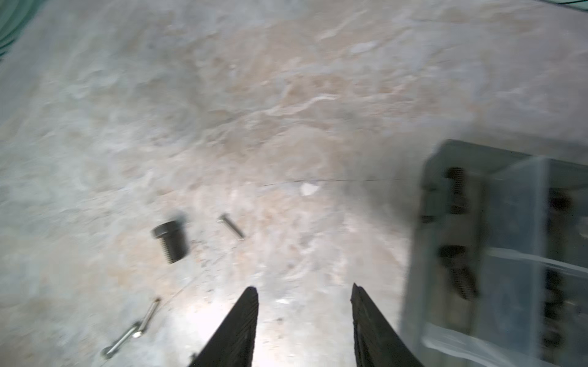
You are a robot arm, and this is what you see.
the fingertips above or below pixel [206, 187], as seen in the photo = below
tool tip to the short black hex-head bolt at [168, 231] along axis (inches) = 4.9
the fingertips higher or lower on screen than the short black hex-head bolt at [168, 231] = lower
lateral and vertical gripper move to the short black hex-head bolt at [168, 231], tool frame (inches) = left: 5.8, then down: 2.6
